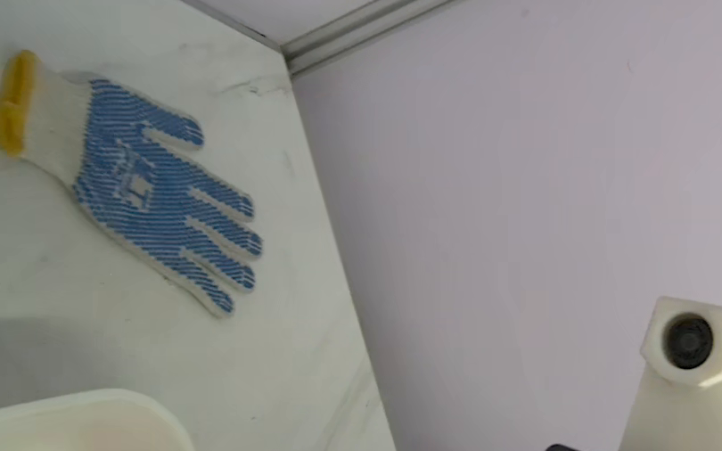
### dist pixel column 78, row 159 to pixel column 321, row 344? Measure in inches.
10.7 in

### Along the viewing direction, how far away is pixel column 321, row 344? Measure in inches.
25.6 in

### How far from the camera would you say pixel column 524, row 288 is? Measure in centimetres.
70.0 cm

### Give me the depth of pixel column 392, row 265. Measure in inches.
30.8 in

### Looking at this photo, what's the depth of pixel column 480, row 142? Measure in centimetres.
73.1 cm

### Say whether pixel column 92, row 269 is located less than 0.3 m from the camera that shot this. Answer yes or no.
No

